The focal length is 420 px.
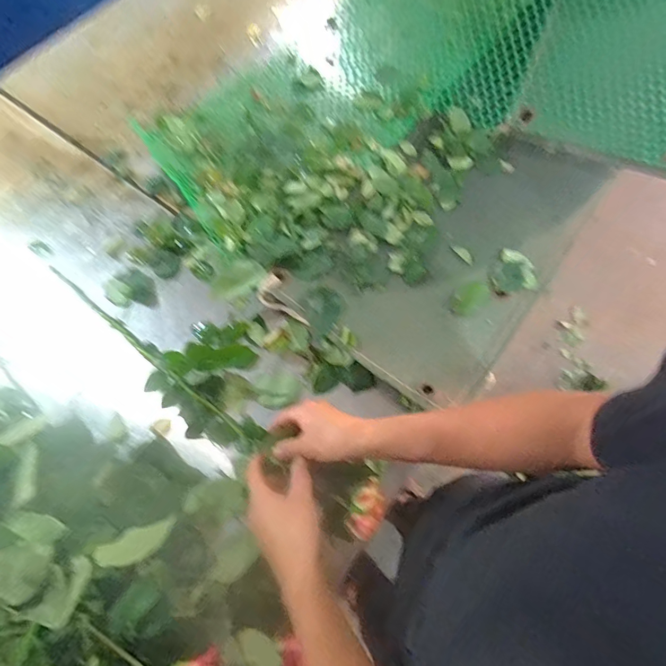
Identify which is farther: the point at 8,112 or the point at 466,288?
the point at 8,112

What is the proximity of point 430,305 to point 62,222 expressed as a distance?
1.903 feet

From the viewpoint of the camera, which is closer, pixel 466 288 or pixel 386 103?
pixel 466 288

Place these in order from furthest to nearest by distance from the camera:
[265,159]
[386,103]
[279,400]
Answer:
[386,103] > [265,159] > [279,400]

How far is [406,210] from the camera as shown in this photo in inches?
26.35

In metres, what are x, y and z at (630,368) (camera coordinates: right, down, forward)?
(0.975, 0.117, 1.383)

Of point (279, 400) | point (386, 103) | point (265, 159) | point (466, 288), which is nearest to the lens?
point (279, 400)

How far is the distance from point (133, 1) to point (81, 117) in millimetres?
308

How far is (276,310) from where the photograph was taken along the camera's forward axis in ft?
1.979

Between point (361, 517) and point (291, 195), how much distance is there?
471 millimetres

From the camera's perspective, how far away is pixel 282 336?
596mm

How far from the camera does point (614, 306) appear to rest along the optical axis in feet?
4.736

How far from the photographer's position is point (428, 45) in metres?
0.742

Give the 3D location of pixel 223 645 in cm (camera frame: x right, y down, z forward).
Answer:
(-10.5, 29.8, 40.2)

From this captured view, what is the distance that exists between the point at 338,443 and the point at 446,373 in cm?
20.3

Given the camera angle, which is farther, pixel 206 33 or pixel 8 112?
pixel 206 33

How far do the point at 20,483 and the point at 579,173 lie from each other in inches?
35.82

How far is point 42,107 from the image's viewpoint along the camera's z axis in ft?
2.444

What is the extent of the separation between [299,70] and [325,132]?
6.30 inches

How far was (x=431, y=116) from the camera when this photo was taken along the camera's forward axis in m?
0.742

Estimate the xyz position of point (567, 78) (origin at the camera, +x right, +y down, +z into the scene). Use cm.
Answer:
(37.7, -41.0, 67.9)

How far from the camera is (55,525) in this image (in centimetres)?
42.2

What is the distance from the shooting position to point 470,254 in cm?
65.5
